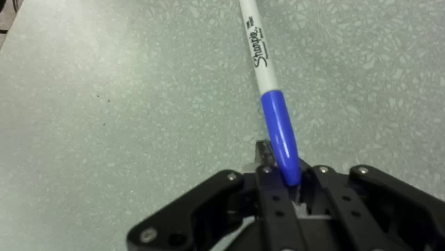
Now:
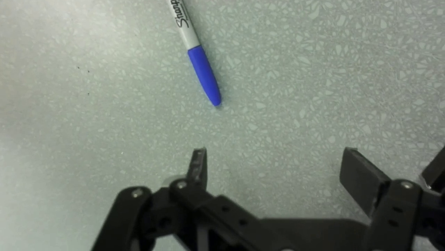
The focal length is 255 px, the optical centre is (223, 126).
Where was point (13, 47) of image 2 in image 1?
[28, 69]
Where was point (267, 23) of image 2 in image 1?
[317, 69]
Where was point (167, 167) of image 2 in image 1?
hidden
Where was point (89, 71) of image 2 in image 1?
[109, 100]
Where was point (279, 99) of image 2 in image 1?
[322, 148]
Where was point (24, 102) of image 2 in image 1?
[27, 127]
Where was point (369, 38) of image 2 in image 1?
[428, 94]
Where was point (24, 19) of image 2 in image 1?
[46, 41]
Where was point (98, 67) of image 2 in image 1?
[121, 98]
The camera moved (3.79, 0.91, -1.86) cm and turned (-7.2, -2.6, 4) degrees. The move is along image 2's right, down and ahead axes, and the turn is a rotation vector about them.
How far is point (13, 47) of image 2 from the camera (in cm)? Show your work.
Same point in image 1: (28, 69)
Lens distortion: small
Corrected for the turn = (28, 69) rotated by (7.2, 2.6, -4) degrees = (35, 50)
Disparity in x = 35 - 13 = 22 px
Pixels from centre = 35 - 223 = -188 px
Depth = (focal length * move right - pixels from centre * move ahead) / disparity = (255 * 3.79 - (-188) * (-1.86)) / 22 = (966.45 - 349.68) / 22 = 616.77 / 22 = 28.0 cm
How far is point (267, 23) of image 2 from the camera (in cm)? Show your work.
Same point in image 1: (317, 69)
Lens distortion: small
Corrected for the turn = (317, 69) rotated by (7.2, 2.6, -4) degrees = (329, 25)
Disparity in x = 329 - 267 = 62 px
Pixels from centre = 329 - 223 = 106 px
Depth = (focal length * move right - pixels from centre * move ahead) / disparity = (255 * 3.79 - 106 * (-1.86)) / 62 = (966.45 - (-197.16)) / 62 = 1163.61 / 62 = 18.8 cm
